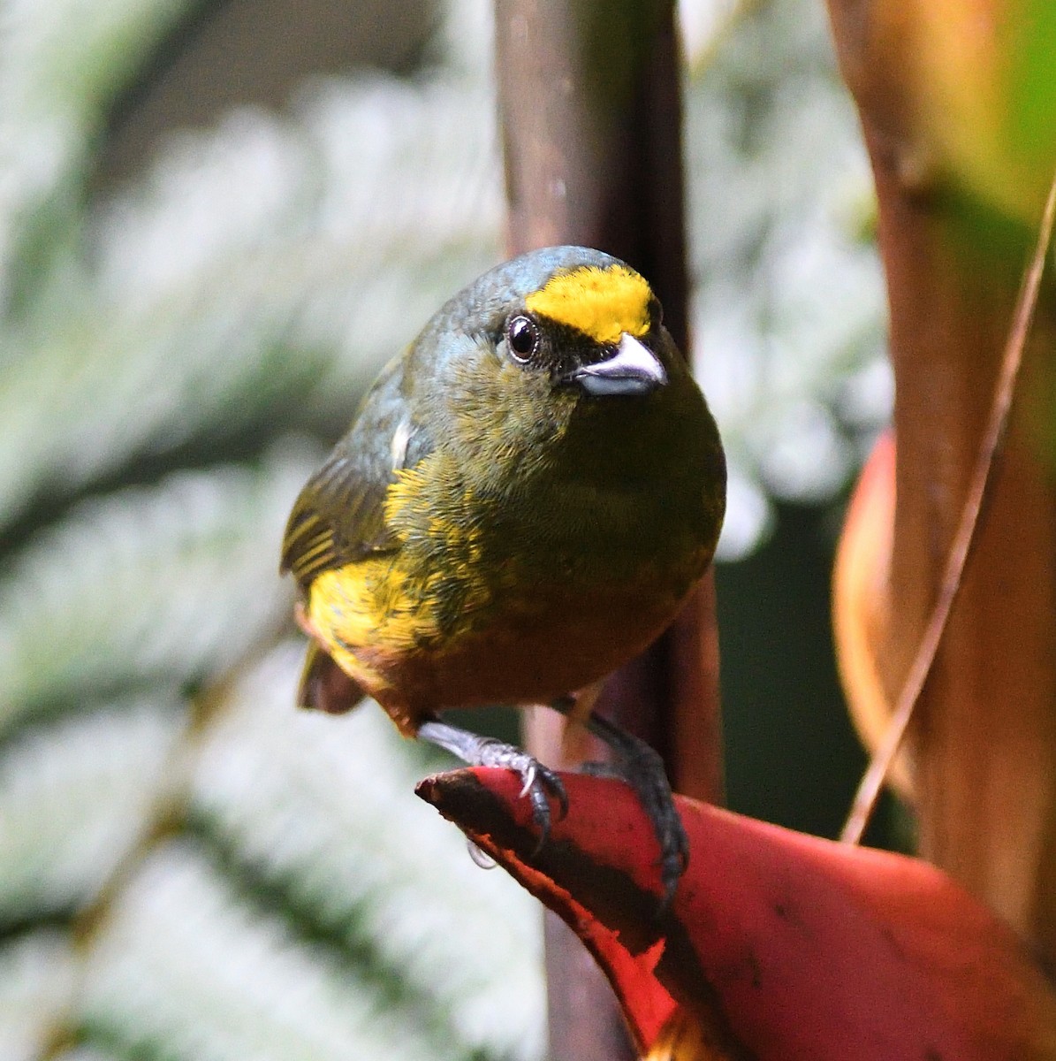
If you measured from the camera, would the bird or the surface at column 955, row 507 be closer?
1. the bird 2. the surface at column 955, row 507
2
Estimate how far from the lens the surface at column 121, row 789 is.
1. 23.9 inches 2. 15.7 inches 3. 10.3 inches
2
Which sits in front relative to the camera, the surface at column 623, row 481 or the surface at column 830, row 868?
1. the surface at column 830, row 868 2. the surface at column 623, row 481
1
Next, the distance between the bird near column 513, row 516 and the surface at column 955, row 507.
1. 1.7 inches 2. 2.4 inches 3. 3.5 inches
2
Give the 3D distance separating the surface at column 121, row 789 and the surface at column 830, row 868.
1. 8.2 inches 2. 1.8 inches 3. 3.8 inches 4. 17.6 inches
1
